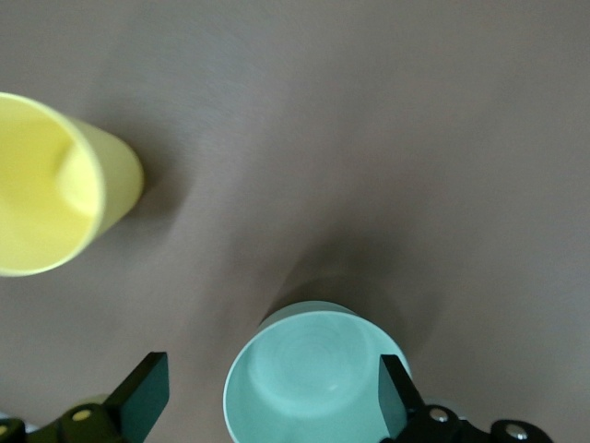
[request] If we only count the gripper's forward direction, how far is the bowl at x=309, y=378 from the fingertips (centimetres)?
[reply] Approximately 8.1 centimetres.
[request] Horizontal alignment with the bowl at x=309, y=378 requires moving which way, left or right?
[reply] Right.
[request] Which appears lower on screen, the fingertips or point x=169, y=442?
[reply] Point x=169, y=442.
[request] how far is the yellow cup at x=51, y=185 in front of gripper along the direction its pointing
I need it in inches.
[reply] Approximately 1.8 inches.
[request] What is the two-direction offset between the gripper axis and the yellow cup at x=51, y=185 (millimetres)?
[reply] 131 millimetres left, 82 millimetres up.
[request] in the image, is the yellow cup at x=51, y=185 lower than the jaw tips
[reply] No.
